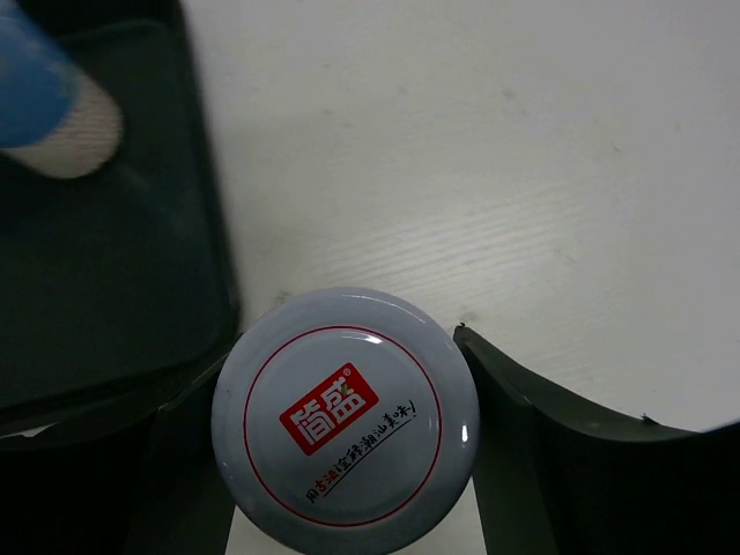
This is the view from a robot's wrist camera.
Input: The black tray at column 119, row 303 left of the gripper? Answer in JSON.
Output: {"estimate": true}
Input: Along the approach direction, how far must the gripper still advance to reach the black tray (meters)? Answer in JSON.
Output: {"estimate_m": 0.066}
